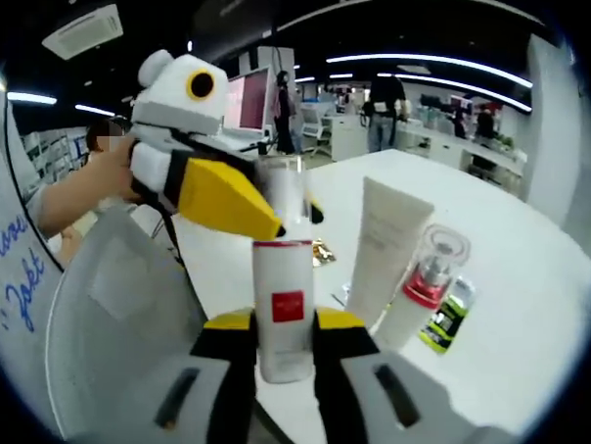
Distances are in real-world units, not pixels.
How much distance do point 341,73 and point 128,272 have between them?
5.76 m

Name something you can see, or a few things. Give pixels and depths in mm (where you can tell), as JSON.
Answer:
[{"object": "pump bottle", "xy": [282, 281], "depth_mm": 84}, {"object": "table", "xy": [524, 306]}, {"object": "sachet", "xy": [447, 314], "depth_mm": 214}, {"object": "tube", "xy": [386, 254], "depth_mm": 149}, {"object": "capped bottle", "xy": [422, 286], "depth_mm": 125}]

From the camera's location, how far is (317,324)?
0.288ft

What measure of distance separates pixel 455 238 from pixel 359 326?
98 millimetres

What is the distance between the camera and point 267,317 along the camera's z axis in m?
0.08

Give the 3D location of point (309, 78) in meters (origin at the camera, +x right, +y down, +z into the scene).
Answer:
(0.398, -3.649, 4.335)

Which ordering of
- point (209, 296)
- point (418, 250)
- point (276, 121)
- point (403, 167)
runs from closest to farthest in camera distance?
point (418, 250)
point (209, 296)
point (403, 167)
point (276, 121)

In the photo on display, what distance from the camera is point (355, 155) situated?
2777 mm

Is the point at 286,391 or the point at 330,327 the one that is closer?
the point at 330,327

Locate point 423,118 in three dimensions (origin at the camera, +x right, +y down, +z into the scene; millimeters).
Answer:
(2820, -2232, 3434)

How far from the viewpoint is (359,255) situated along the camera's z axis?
0.569ft

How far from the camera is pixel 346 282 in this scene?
296mm

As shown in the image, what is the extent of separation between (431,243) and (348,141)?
2972 millimetres

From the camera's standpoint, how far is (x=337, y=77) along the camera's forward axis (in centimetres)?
435.2

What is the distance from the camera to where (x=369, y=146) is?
94.24 inches

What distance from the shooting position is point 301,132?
3.35 m

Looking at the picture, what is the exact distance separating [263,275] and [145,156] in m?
0.09

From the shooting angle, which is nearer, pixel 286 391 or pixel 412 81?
pixel 286 391
